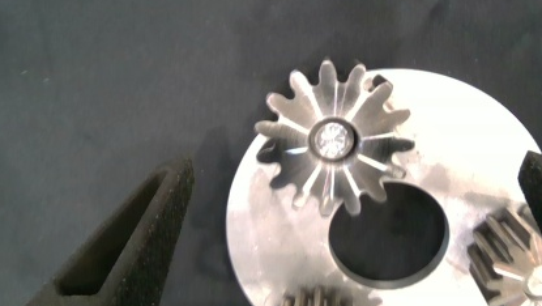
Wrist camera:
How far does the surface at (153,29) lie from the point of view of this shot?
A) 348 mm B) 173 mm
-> B
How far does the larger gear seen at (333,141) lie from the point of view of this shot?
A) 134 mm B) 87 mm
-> A
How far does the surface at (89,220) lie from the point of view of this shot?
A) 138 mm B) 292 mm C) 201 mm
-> C
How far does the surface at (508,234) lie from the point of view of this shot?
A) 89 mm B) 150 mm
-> B
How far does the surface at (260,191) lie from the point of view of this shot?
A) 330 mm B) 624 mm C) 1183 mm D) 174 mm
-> D
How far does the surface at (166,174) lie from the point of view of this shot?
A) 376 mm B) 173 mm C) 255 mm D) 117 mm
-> D
